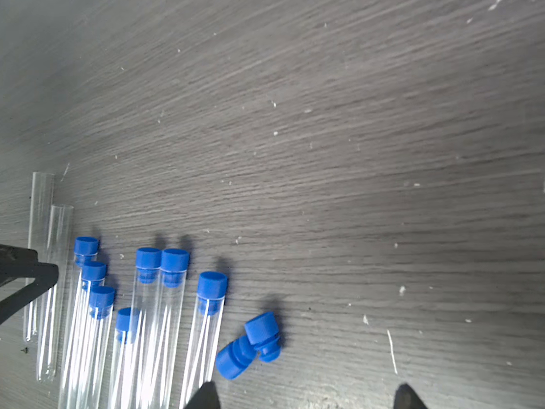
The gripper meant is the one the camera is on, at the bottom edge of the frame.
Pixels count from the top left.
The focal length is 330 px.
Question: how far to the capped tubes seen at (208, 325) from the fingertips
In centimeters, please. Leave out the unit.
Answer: 12.6

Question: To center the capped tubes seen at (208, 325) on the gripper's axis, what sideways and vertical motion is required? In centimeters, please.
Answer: left 6.7, then down 6.1

